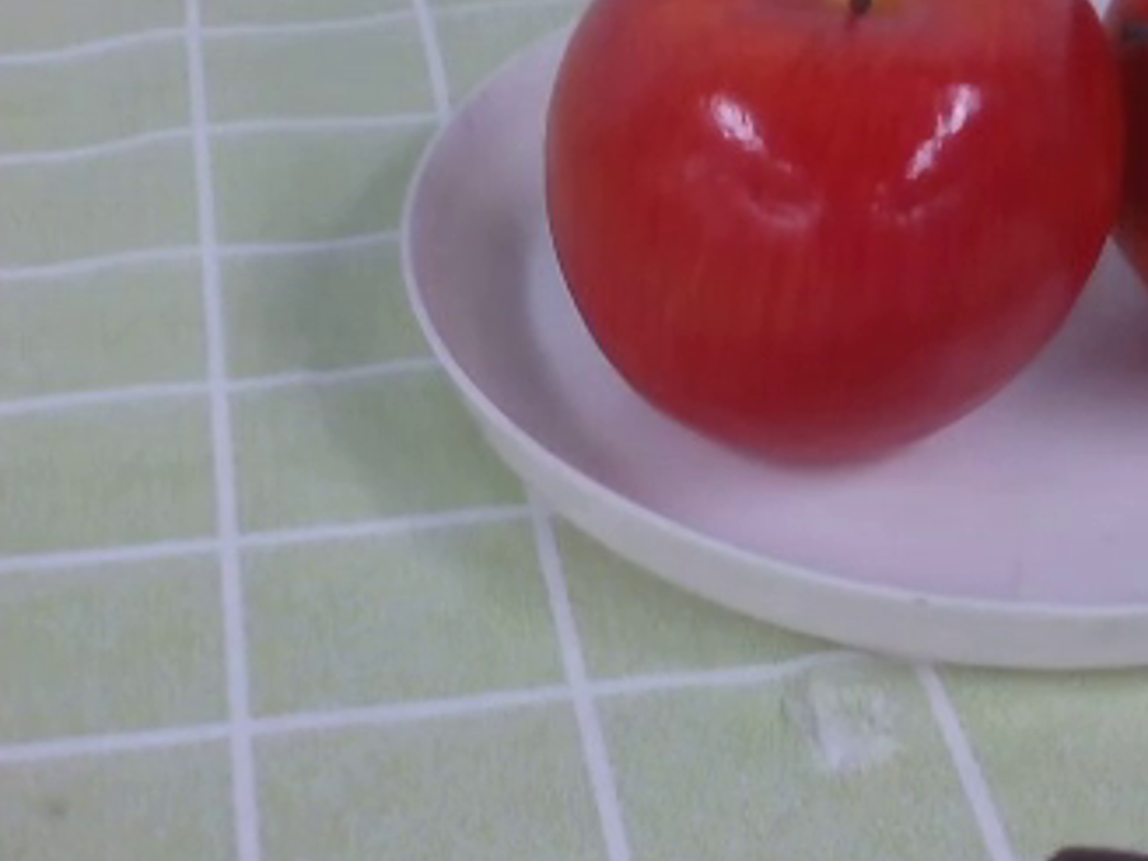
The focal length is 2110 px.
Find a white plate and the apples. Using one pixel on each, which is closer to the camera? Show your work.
White plate: pixel (1034, 551), depth ≈ 30.6 cm
Apples: pixel (838, 162), depth ≈ 27.6 cm
Comparison: 27.6 < 30.6
Closer to the camera: apples
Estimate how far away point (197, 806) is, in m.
0.281
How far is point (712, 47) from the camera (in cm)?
28.3
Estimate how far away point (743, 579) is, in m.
0.286
